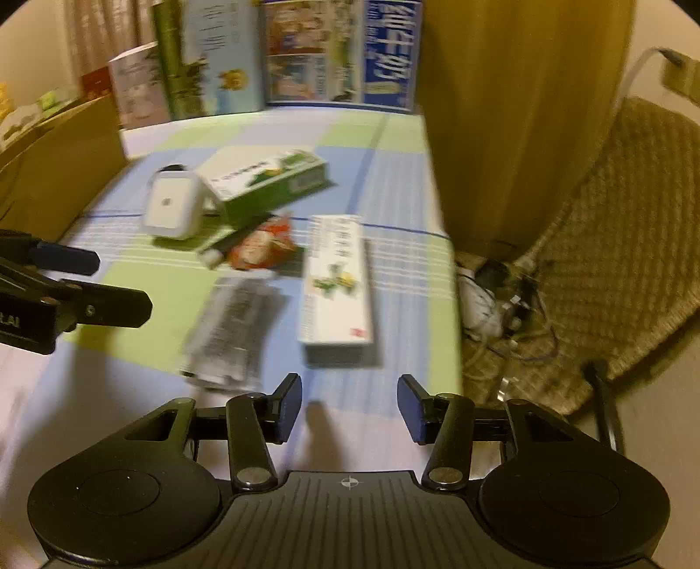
Estimate, in the real 3D scene, the distance from the silver printed packet at (232,333) to the red snack packet at (263,247). It comes to 7 cm.
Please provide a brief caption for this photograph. Robot gripper facing assorted packaged items
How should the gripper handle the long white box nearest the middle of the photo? Grip its long sides gently, without crushing.
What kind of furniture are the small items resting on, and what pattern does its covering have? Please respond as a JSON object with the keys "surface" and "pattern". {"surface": "table", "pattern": "plaid"}
Work out how far the green-and-white box at (267,184) is from the camera's viewpoint. I'd say 29 cm.
Depth to the quilted chair at (613,245), please. 46 cm, roughly.
